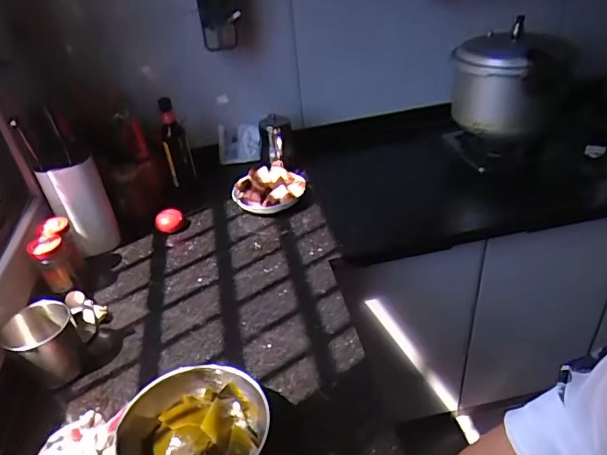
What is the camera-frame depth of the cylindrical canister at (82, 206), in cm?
110.8
